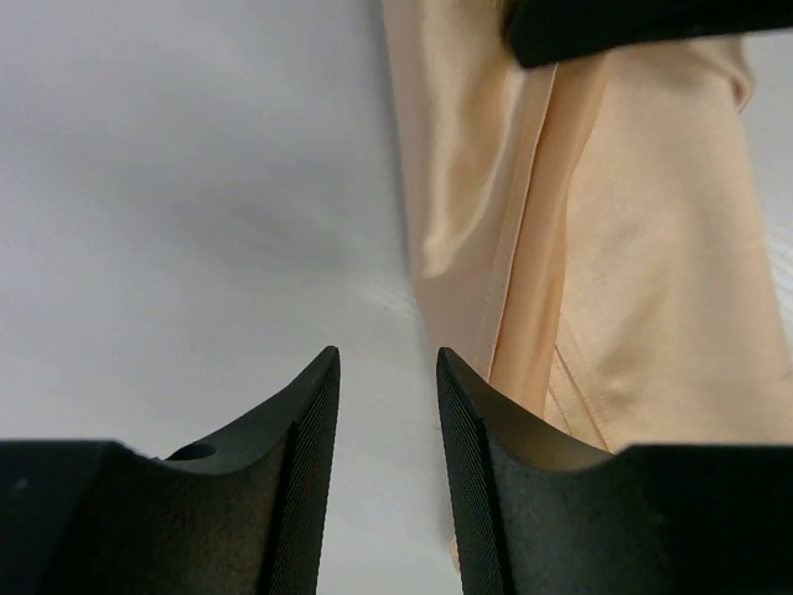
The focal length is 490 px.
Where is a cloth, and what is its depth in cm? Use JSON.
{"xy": [587, 242], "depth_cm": 16.5}
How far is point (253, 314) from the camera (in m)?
0.183
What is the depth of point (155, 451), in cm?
21.9
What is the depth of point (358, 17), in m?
0.136
